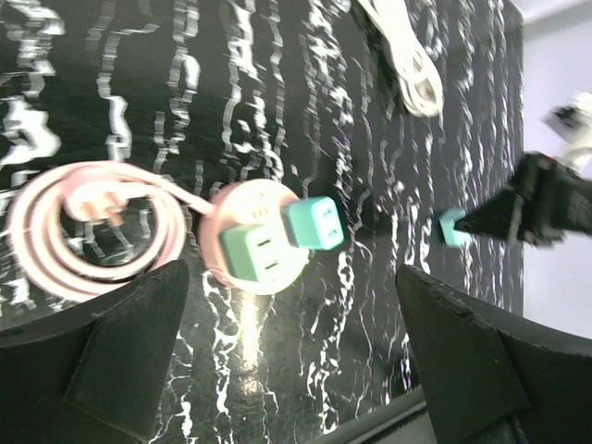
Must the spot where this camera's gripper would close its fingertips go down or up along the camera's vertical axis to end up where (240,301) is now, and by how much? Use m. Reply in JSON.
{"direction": "down", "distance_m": 0.050}

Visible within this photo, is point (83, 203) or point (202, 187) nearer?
point (83, 203)

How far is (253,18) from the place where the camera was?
341mm

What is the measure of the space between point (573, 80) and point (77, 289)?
3.146 feet

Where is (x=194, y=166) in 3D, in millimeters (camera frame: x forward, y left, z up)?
(304, 87, 50)

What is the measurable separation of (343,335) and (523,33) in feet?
2.607

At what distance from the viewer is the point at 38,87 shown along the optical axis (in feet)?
0.769

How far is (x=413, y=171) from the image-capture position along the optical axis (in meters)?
0.509

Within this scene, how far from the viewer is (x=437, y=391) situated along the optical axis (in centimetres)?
10.8

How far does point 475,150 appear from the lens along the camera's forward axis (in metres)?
0.636

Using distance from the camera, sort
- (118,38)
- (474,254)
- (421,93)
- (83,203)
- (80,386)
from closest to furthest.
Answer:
(80,386)
(83,203)
(118,38)
(421,93)
(474,254)

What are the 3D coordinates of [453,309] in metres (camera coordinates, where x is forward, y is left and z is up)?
(0.098, -0.043, -0.023)

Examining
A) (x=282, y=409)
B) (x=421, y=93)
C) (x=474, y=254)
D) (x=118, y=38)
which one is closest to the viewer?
(x=118, y=38)

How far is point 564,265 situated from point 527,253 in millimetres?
72

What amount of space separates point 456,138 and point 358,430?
0.464 m

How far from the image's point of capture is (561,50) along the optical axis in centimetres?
76.9

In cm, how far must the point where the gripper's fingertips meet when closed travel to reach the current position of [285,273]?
18.0

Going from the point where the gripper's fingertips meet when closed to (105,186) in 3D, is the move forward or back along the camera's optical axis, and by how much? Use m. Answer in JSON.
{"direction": "forward", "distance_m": 0.087}

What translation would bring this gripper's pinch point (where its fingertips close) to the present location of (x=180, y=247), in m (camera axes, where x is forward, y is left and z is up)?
(0.137, 0.091, 0.002)

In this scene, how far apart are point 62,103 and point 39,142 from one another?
3.2 cm

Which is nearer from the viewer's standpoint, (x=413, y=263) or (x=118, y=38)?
(x=118, y=38)

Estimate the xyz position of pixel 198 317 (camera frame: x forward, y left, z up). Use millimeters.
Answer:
(306, 84, -78)

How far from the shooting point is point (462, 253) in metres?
0.605

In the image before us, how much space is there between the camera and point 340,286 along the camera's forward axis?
1.366ft

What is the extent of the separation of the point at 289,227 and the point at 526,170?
26.3 centimetres

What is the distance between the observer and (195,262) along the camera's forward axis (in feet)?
0.999

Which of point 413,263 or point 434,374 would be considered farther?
point 413,263
